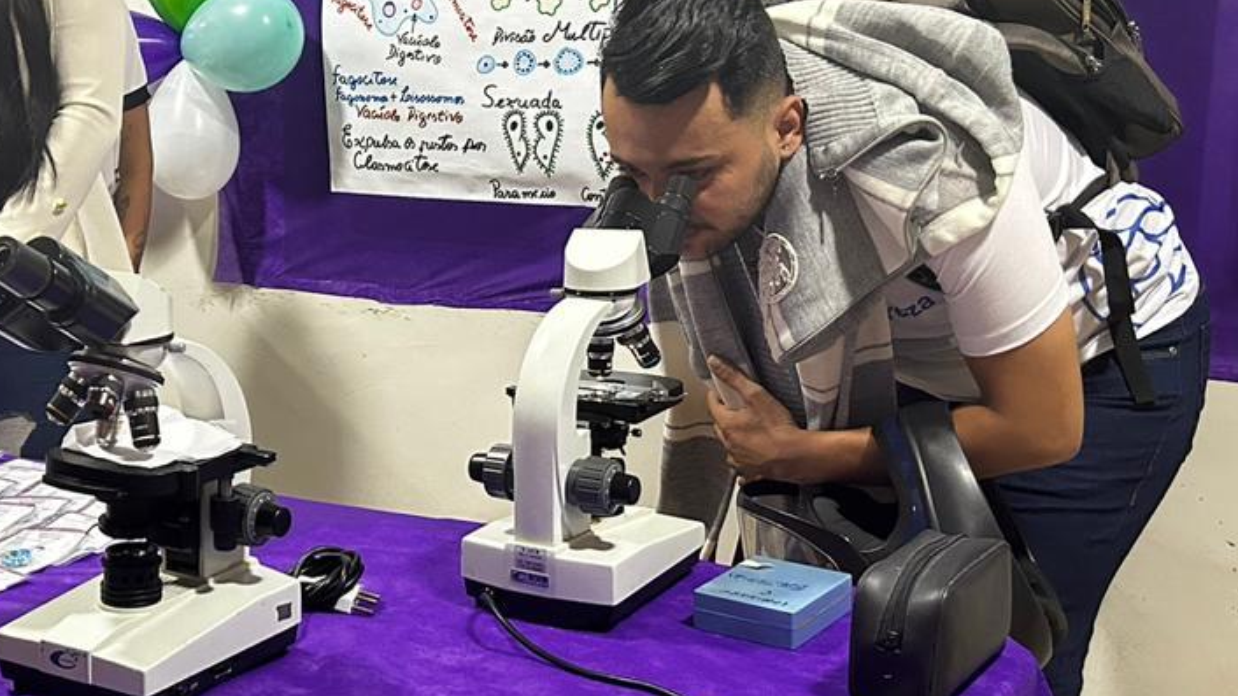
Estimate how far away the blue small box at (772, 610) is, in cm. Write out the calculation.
Opposite edges: (695, 589), (845, 616)
True span ≈ 12.7 cm
Span in the image = √((845 - 695)² + (616 - 589)²) = 152 px
Focal length ≈ 1580 px
Distance from the camera = focal length · true span / span in the image = 1580 · 12.7 / 152 = 132.0 cm
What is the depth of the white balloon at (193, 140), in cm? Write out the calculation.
Opposite edges: (181, 60), (190, 203)
True span ≈ 24.1 cm
Span in the image = √((190 - 181)² + (203 - 60)²) = 143 px
Distance from the camera = focal length · true span / span in the image = 1580 · 24.1 / 143 = 266.3 cm
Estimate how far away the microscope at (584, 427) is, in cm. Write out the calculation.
Opposite edges: (618, 174), (576, 624)
True span ≈ 37.9 cm
Span in the image = √((618 - 576)² + (624 - 174)²) = 452 px
Distance from the camera = focal length · true span / span in the image = 1580 · 37.9 / 452 = 132.5 cm
